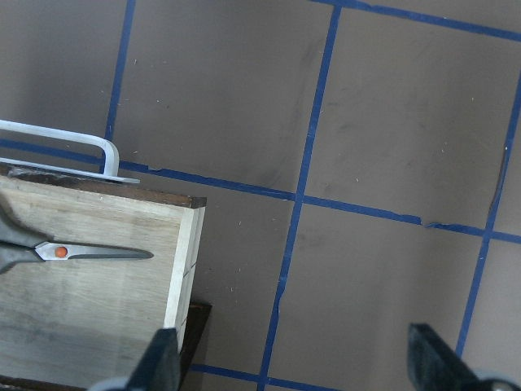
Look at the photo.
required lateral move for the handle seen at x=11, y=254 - left
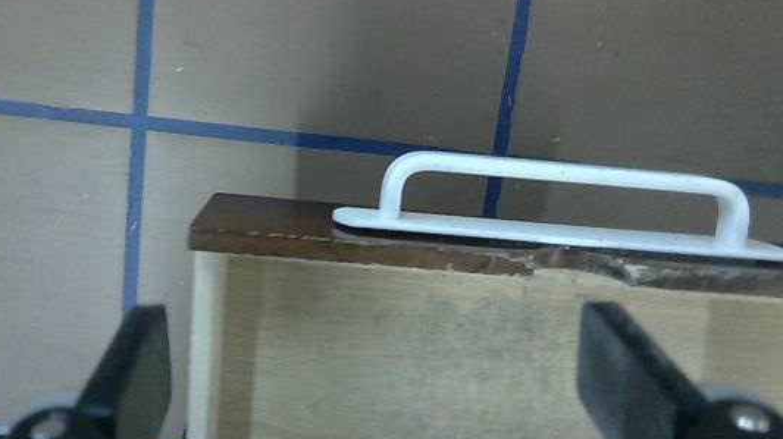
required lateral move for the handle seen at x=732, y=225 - right
